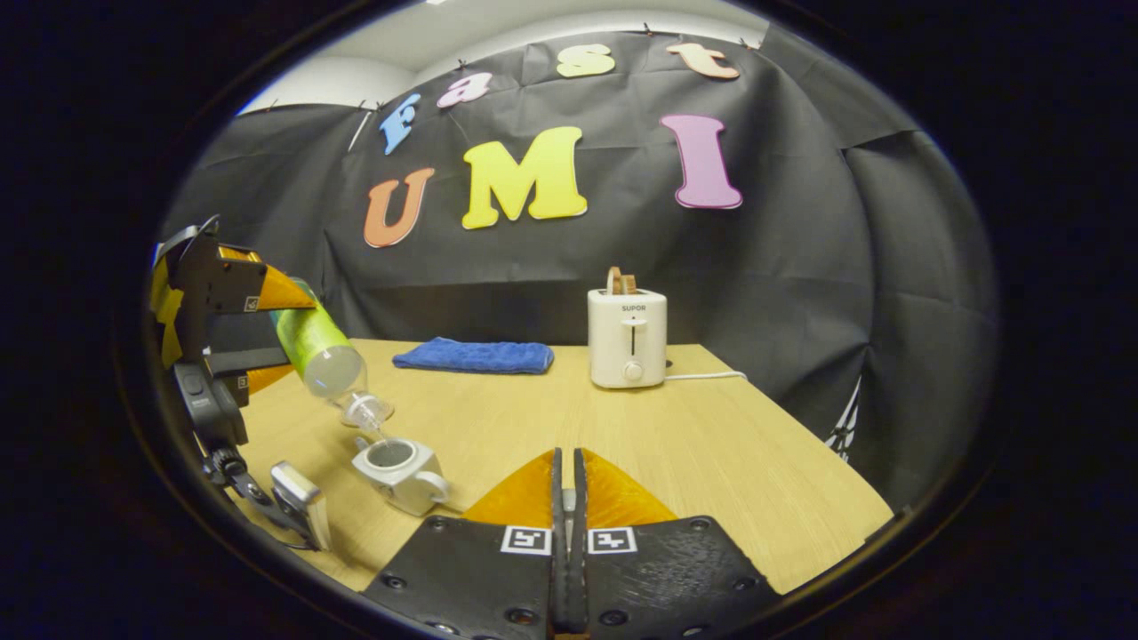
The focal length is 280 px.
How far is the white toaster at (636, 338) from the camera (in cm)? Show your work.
True span ≈ 12.5 cm
Opposite edges: (588, 338), (666, 338)
Apparent span = 666 - 588 = 78 px
Distance = focal length × true span / apparent span = 280 × 12.5 / 78 = 44.9 cm
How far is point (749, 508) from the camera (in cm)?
14.9
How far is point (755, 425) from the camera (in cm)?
28.2
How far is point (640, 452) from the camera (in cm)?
26.9
